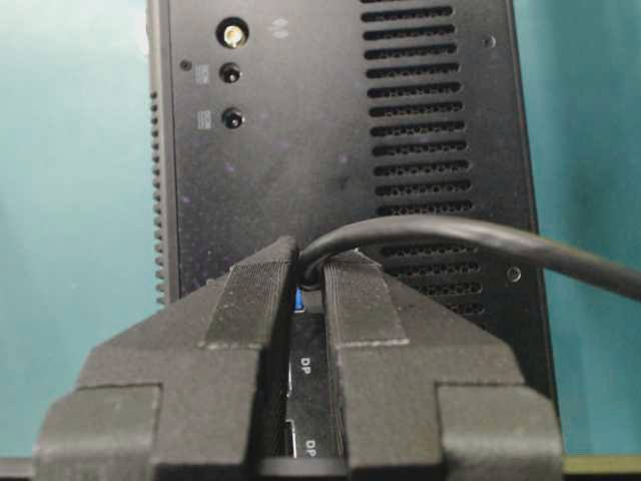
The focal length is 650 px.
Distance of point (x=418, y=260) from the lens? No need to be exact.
18 cm
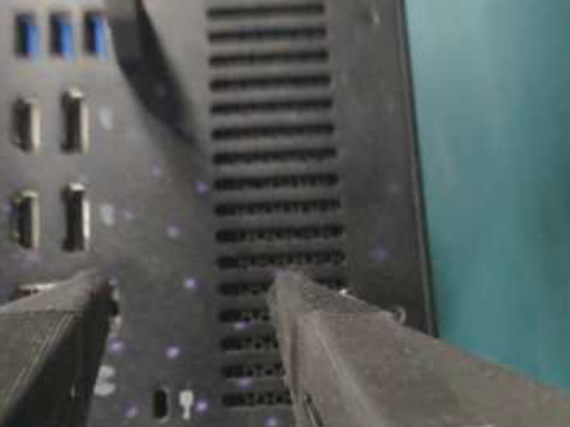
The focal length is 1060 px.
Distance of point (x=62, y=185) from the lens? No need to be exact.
24 cm
